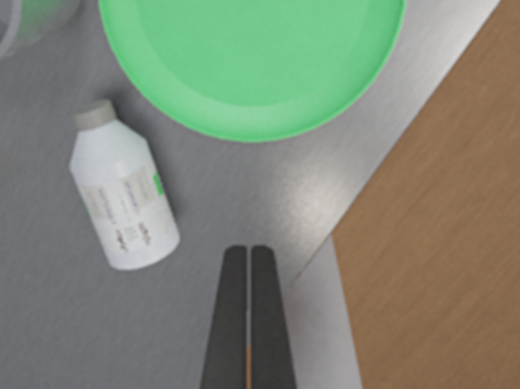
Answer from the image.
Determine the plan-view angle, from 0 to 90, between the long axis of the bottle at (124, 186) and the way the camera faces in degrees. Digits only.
17
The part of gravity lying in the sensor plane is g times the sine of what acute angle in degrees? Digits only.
26
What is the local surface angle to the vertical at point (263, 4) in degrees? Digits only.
90
